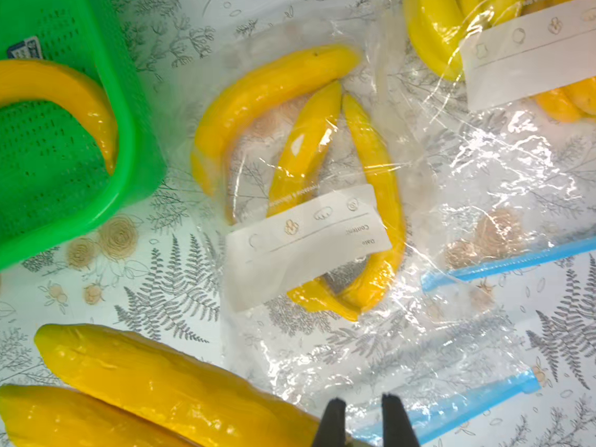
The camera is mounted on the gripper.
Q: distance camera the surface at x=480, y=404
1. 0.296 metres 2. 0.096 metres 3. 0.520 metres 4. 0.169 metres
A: 1
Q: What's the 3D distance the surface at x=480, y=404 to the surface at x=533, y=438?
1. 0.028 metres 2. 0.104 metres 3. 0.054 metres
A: 3
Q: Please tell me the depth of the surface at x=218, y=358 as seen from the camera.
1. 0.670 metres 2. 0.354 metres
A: 2
